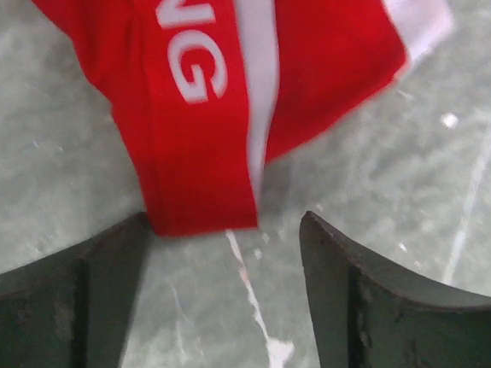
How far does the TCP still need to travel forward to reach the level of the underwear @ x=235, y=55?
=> Approx. 2.8 cm.
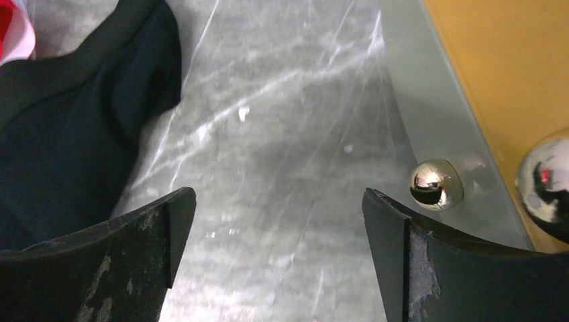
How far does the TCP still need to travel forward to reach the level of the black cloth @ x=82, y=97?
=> Approx. 7.5 cm.
